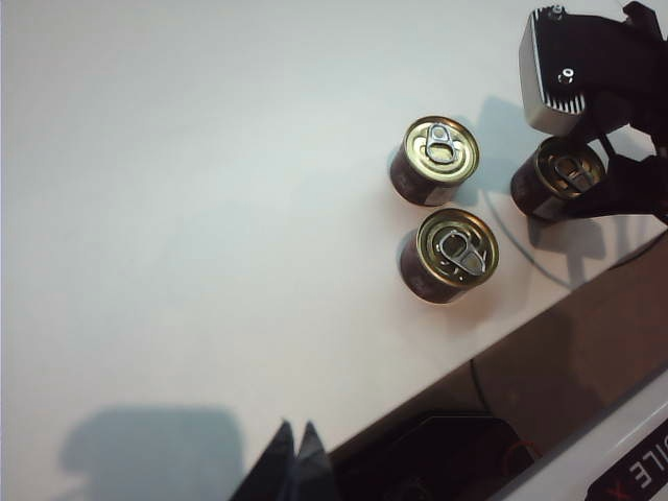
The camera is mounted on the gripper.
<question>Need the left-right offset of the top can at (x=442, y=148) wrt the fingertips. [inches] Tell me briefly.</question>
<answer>Maybe 2.9 in to the right.</answer>
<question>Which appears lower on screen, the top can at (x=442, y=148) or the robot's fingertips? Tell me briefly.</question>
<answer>In the picture, the robot's fingertips appear lower than the top can at (x=442, y=148).</answer>
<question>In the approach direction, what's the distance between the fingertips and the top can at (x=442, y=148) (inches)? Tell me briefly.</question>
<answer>Approximately 9.9 in.</answer>
